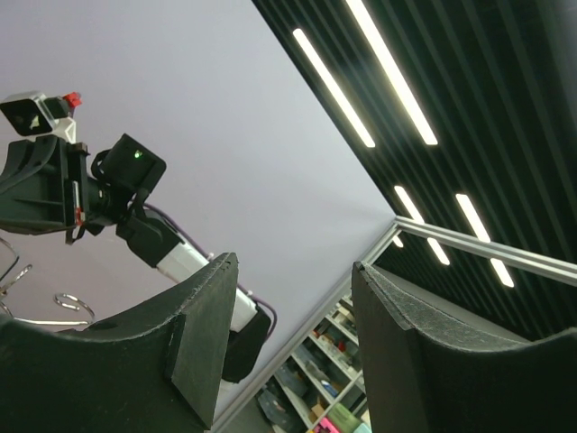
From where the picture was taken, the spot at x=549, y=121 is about 172 cm away.
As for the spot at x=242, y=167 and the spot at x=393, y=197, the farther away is the spot at x=393, y=197.
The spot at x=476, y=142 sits 218 cm from the camera.
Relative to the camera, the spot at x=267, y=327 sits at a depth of 58 cm.
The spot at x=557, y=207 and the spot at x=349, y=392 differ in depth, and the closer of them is the spot at x=557, y=207.
